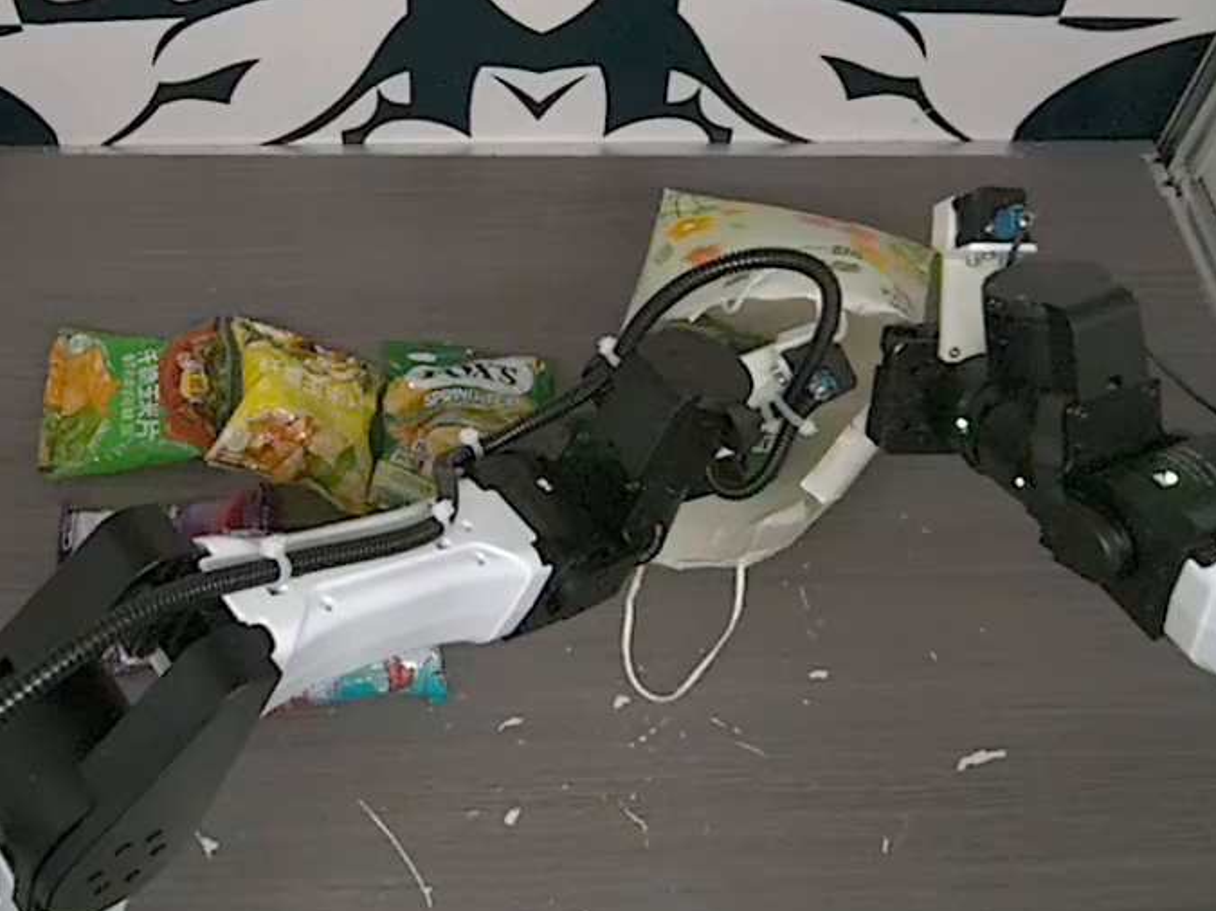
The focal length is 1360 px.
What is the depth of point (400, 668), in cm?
89.4
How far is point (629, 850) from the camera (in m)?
0.855
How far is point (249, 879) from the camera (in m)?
0.846
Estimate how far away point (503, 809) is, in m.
0.866
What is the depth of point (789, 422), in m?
0.742
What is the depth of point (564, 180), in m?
1.253
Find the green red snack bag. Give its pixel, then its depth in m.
(117, 402), 1.021 m
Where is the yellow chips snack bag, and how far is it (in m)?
(301, 413), 0.979 m
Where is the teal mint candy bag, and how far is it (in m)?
(426, 677), 0.902 m
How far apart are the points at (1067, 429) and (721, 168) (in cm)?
67.8
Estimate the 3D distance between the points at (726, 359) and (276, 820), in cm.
43.2
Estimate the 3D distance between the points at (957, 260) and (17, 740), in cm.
52.1
